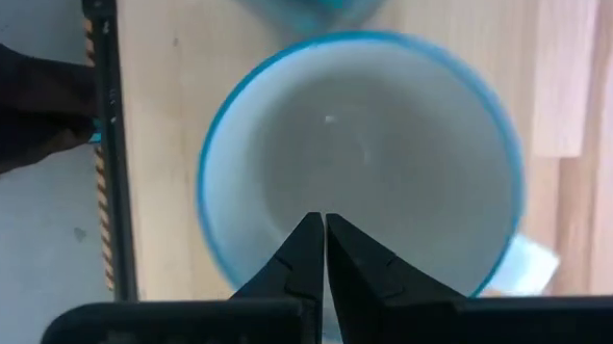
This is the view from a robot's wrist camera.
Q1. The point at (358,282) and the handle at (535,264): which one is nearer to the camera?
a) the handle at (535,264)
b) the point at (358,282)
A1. b) the point at (358,282)

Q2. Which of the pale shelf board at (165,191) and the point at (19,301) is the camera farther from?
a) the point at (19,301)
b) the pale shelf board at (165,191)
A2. a) the point at (19,301)

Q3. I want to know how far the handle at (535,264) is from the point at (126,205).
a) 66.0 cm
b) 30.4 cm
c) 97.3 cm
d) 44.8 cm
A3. b) 30.4 cm

